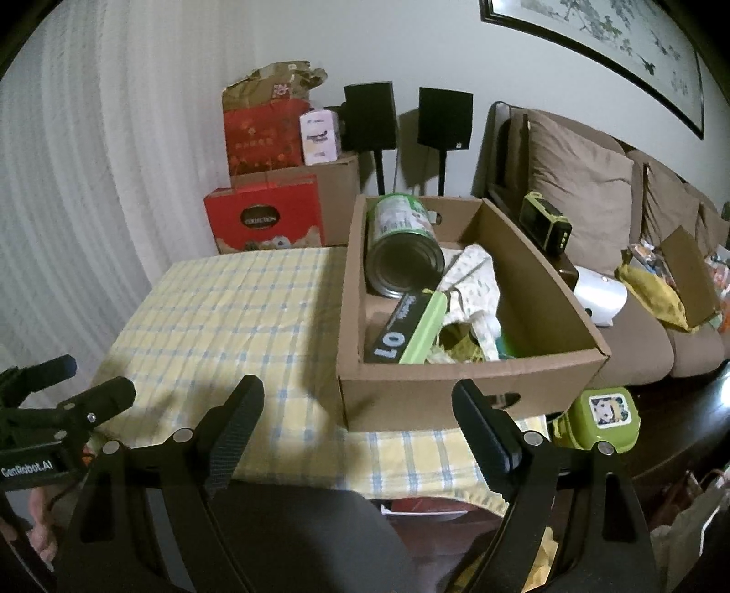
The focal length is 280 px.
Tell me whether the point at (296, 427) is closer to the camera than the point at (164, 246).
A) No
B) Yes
B
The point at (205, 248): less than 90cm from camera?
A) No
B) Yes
B
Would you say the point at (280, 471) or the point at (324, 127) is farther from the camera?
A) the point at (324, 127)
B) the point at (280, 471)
A
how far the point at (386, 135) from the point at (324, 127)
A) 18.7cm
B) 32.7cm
A
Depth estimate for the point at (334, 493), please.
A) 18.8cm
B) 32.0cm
A
